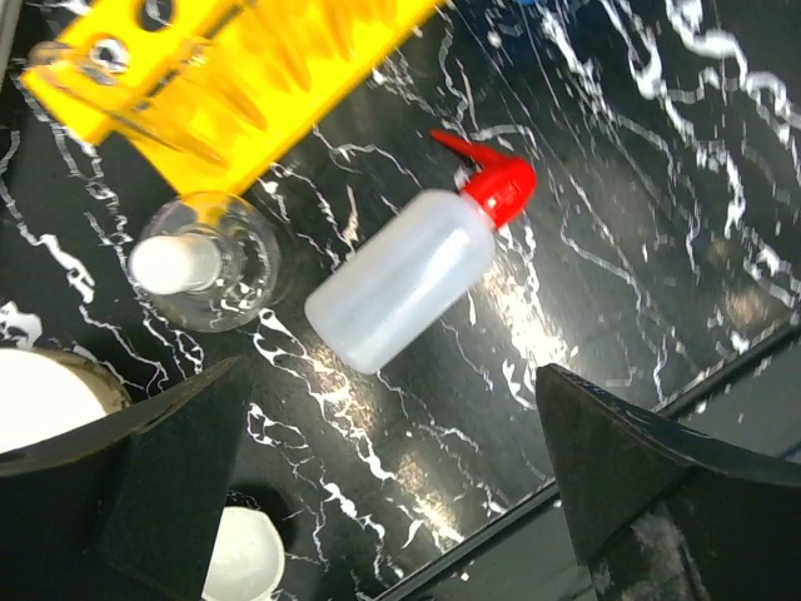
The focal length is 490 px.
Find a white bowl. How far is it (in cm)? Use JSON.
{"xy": [245, 569], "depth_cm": 31.2}
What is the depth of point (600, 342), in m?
0.317
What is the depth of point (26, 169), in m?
0.313
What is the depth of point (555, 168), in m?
0.309
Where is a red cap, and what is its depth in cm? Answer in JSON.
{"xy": [502, 188], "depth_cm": 27.0}
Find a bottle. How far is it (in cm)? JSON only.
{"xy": [416, 268], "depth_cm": 26.3}
